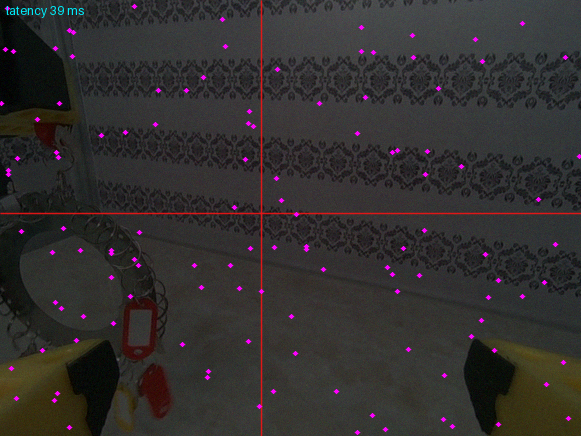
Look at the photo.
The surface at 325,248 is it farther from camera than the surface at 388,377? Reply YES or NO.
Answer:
YES.
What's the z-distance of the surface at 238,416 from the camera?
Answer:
About 0.370 m.
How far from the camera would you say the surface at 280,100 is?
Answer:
About 0.629 m.
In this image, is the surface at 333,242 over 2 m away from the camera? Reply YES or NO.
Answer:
NO.
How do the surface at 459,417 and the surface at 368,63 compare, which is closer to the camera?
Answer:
The surface at 459,417.
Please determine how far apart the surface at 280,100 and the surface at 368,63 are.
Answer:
About 0.161 m.
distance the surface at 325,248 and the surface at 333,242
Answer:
About 0.020 m.
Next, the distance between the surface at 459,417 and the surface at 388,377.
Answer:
About 0.082 m.
